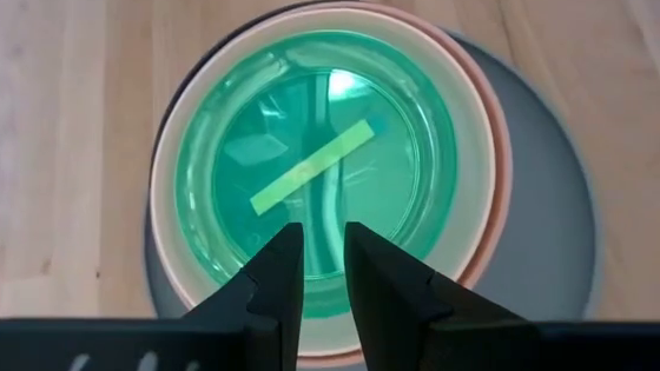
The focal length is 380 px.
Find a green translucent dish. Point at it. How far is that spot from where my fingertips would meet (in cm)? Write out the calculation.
Where the fingertips would meet: pixel (322, 246), depth ≈ 11.0 cm
Green translucent dish: pixel (261, 140), depth ≈ 22.7 cm
Ahead = object depth − fingertip depth = 22.7 − 11.0 = 11.7 cm
Right of the fingertips ≈ -2.6 cm
Down from the fingertips ≈ -4.2 cm
Straight-line distance = √(ahead² + right² + down²) = √(11.7² + (-2.6)² + (-4.2)²) = 12.7 cm
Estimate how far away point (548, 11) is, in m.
0.237
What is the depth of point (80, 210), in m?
0.299
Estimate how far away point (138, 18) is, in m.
0.331
